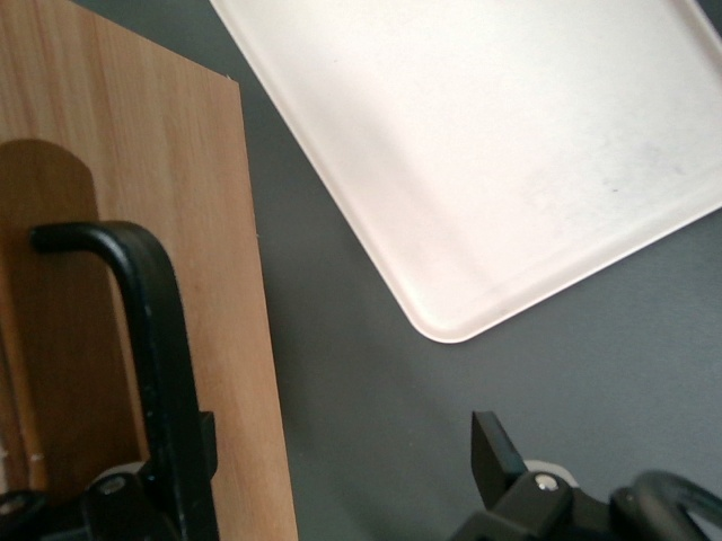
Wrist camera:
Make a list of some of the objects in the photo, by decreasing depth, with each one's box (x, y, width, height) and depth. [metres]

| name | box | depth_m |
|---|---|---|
| white plastic tray | [212, 0, 510, 343] | 0.331 |
| light wooden board | [0, 0, 297, 541] | 0.176 |

